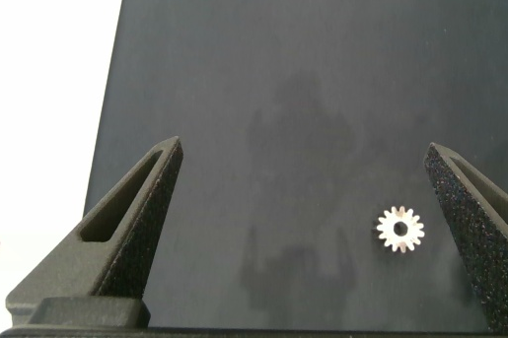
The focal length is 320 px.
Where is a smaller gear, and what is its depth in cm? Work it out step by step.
Position in the image: (399, 228)
Opposite edges: (383, 212), (415, 244)
Size in pixels = sqrt((415 - 383)^2 + (244 - 212)^2) = 45 px
Physical size: about 5.2 cm
Distance from the camera = focal length * physical size / size in pixels = 320 * 5.2 / 45 = 37.0 cm
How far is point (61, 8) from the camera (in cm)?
49.9
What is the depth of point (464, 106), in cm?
41.9
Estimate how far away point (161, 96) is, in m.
0.450
